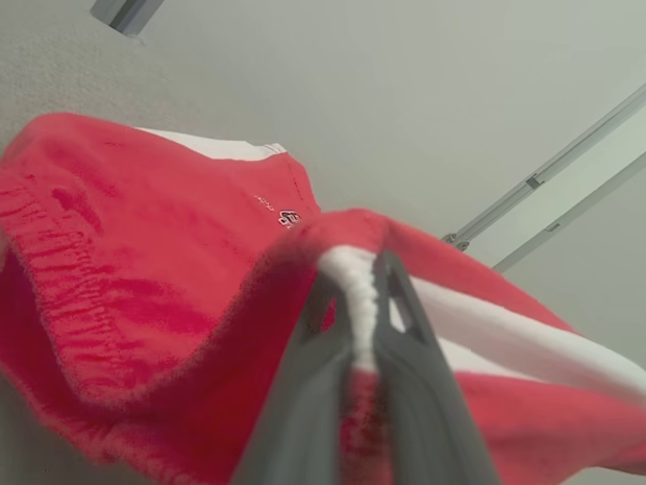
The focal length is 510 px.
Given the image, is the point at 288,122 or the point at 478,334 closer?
the point at 478,334

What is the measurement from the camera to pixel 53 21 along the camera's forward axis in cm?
35.5

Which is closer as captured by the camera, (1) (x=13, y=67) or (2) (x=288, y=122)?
(1) (x=13, y=67)

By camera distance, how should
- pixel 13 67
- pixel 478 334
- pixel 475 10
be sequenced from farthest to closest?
pixel 475 10 > pixel 13 67 > pixel 478 334

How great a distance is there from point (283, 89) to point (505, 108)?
1.585ft

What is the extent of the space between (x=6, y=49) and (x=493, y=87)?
0.882m

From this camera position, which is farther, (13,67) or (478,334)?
(13,67)

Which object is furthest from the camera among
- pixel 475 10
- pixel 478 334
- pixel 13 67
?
pixel 475 10

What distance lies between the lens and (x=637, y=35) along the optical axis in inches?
38.53

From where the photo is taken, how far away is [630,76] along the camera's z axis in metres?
1.062

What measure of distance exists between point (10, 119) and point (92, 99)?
0.230 feet

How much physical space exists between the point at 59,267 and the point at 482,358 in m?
0.145

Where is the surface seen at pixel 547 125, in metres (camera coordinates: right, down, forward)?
(0.512, -0.266, 1.107)

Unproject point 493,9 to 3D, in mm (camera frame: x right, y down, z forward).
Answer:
(298, -407, 850)

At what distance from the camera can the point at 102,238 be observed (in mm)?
208

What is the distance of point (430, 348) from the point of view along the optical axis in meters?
0.081

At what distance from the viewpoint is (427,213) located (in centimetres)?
120.6

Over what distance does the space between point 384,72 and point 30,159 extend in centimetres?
75.4

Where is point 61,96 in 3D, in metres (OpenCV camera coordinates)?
(-0.148, -0.083, 0.299)

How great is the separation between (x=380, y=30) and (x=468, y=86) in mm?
237

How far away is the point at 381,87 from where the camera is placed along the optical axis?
90.2 centimetres

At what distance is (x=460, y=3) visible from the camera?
82.3cm

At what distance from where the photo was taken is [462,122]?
1025 millimetres
